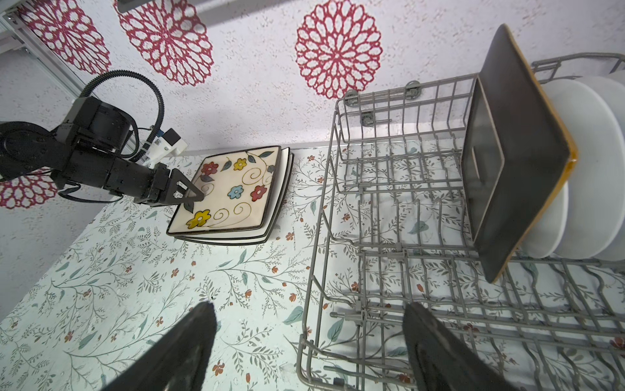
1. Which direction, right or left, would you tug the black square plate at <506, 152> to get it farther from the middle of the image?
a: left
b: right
b
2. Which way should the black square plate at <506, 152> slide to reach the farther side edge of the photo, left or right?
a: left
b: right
a
